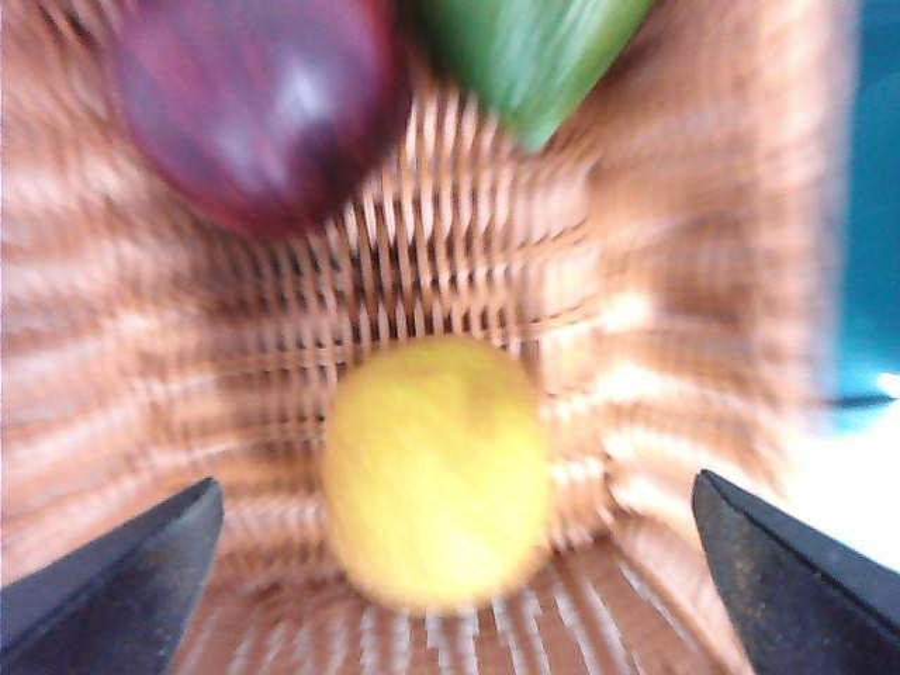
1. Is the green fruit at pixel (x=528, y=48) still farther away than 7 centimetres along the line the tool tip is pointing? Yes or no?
no
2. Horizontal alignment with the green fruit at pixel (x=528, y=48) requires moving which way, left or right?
Should be right.
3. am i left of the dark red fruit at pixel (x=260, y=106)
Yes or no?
no
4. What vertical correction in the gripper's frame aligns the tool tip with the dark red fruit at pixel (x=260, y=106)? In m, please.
Shift 0.070 metres up.
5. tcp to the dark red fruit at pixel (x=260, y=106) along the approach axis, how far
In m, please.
0.016 metres ahead.
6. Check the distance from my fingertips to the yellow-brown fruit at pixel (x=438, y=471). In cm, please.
1.8 centimetres away.
